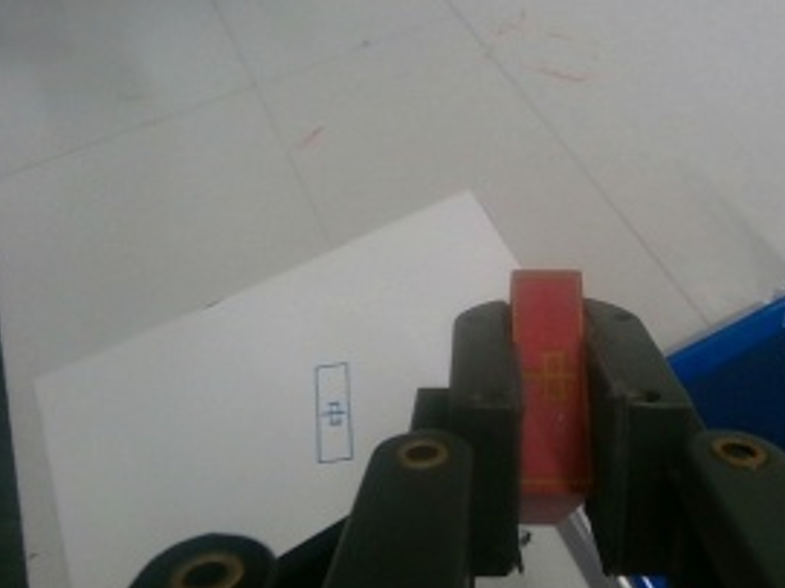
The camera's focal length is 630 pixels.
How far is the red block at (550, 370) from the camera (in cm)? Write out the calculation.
True span ≈ 3.9 cm
Opposite edges: (545, 269), (558, 521)
Apparent span = sqrt((558 - 545)^2 + (521 - 269)^2) = 252 px
Depth = focal length * true span / apparent span = 630 * 3.9 / 252 = 9.8 cm
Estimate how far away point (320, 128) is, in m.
0.240
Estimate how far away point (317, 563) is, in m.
0.066
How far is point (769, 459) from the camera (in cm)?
6.9
